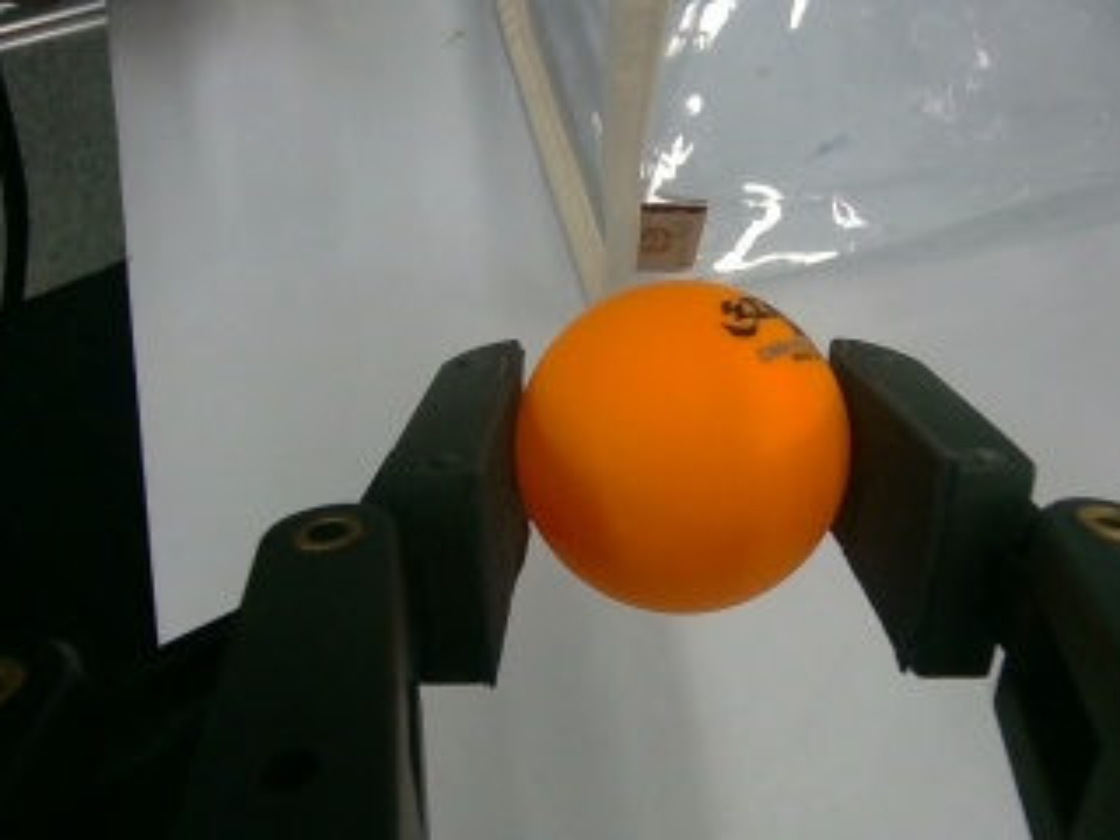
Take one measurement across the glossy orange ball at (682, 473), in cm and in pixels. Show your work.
Physical size ≈ 4.3 cm
Opposite edges: (682, 281), (682, 610)
Size in the image = 610 - 281 = 329 px
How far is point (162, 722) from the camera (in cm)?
6.7
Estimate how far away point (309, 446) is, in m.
0.249
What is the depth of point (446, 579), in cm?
8.0
